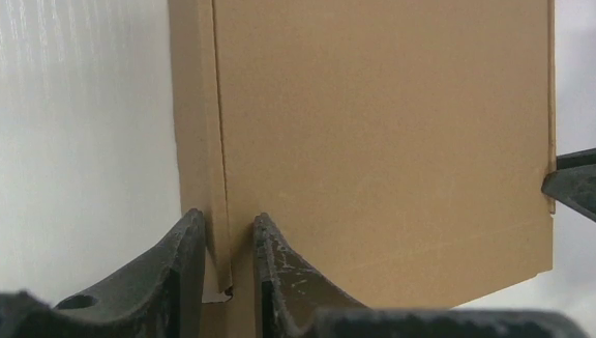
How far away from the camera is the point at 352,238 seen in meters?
0.173

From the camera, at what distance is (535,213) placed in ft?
0.800

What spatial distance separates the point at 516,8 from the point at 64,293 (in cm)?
23.5

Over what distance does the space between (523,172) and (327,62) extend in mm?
130

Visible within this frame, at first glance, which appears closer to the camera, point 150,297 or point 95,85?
point 150,297

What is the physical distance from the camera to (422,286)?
196mm

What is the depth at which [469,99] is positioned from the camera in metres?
0.210

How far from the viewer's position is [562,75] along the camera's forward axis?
31.2cm

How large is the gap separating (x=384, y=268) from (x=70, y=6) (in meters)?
0.150

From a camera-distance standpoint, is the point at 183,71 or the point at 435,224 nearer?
the point at 183,71

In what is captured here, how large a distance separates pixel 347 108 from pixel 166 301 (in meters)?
0.111

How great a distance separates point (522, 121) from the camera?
0.234m

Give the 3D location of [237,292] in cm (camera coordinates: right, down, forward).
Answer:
(-2.0, 4.0, 14.5)

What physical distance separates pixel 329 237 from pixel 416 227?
1.81 inches

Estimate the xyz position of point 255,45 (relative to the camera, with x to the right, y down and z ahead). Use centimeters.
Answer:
(-1.4, -4.1, 14.6)

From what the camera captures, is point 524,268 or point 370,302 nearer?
point 370,302

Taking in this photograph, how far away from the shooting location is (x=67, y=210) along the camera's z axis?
141 mm

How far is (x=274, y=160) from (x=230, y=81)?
0.099 feet

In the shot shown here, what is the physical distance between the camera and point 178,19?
0.149m

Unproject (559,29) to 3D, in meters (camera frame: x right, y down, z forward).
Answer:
(0.168, -0.091, 0.308)

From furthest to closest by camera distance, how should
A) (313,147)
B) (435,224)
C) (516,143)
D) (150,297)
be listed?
(516,143), (435,224), (313,147), (150,297)

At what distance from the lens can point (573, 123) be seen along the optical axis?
322 mm

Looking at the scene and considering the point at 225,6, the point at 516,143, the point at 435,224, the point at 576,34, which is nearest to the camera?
the point at 225,6
